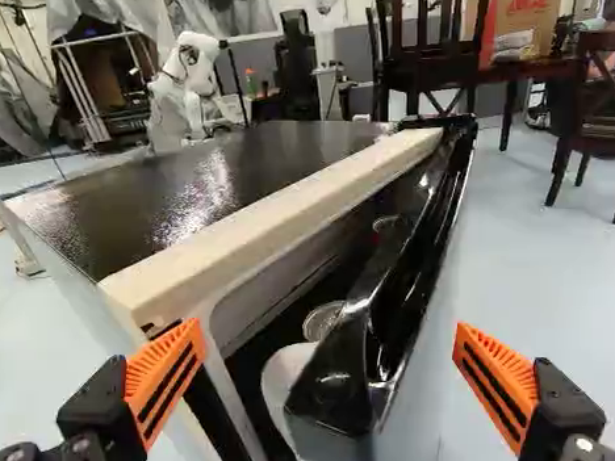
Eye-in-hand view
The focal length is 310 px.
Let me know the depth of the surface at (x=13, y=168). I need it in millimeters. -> Roughly 5842 millimeters from the viewpoint.
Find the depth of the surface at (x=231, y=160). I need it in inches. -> Looks like 16.8 inches.
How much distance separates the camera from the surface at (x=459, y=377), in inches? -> Close to 37.0 inches.
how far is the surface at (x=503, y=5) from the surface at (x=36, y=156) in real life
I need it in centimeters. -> Around 779.9 centimeters, point to point.
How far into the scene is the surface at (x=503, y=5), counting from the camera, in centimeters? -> It's about 208.9 centimeters away.
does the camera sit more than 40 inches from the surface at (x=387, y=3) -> Yes.
